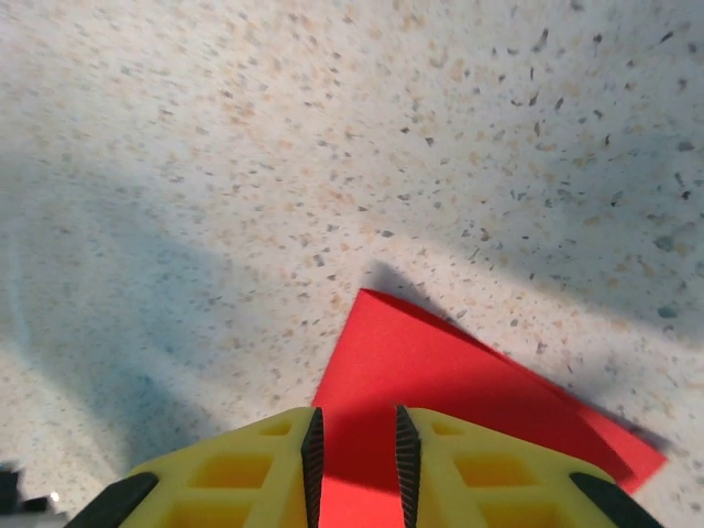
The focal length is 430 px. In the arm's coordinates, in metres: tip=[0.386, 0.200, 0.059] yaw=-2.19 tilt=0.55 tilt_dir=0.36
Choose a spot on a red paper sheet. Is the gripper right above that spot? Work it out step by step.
Red paper sheet: pixel (397, 356)
Going straight down, the gripper lands at: (424, 361)
Offset right in the picture ≈ -0.009 m
Offset up in the picture ≈ 0.000 m
Picture right, in the arm's axes = (cos(yaw), sin(yaw)) = (cos(-2.19), sin(-2.19)) = (-0.580, -0.814)
Picture up, in the arm's axes = (-sin(yaw), cos(yaw)) = (0.814, -0.580)
Move = offset right × picture right + offset up × picture up = -0.009 × (-0.580, -0.814) + 0.000 × (0.814, -0.580) = (0.005, 0.007) m
New position = tip + move = (0.386, 0.200) + (0.005, 0.007) = (0.391, 0.207) m
Length of the move = √(0.005² + 0.007²) = 0.009 m
Lined up (within 0.02 m)? 0.009 < 0.02, so yes
